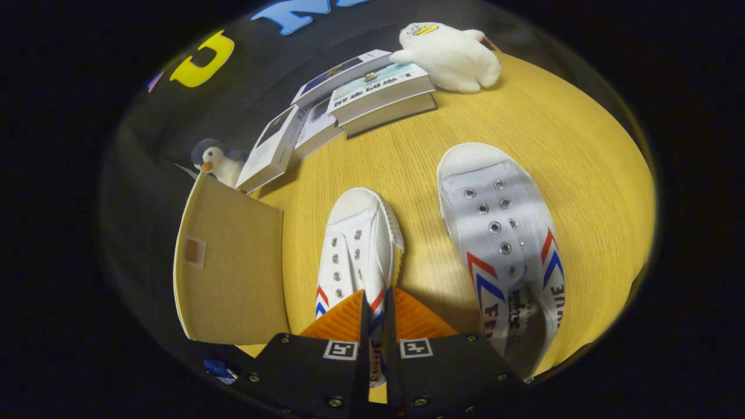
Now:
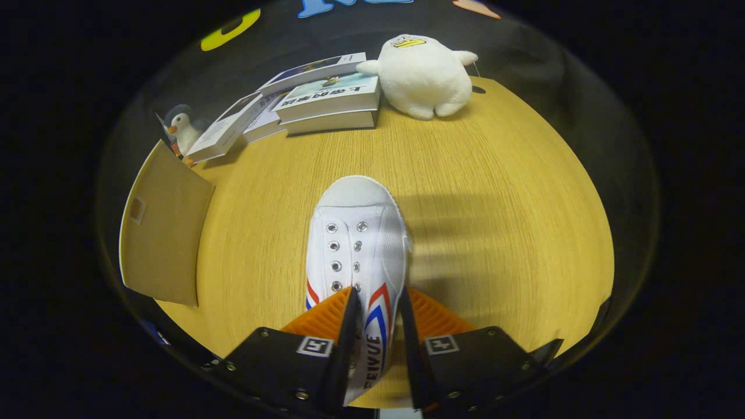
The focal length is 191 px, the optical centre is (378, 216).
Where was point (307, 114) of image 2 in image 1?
[367, 108]
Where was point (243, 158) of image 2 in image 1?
[305, 173]
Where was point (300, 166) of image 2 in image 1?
[381, 159]
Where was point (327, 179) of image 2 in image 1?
[420, 162]
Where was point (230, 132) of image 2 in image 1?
[281, 150]
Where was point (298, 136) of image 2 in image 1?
[360, 135]
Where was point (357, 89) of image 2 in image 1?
[408, 75]
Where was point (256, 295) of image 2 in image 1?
hidden
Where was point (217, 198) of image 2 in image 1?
[290, 217]
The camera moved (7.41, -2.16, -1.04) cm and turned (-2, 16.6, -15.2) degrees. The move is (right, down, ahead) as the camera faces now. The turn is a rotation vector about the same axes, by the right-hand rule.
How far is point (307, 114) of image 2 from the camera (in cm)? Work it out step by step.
In image 1: (367, 108)
Lens distortion: too large to triangulate
Estimated depth: about 24.4 cm
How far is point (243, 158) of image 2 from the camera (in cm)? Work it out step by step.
In image 1: (305, 173)
Lens distortion: too large to triangulate
Estimated depth: about 29.9 cm
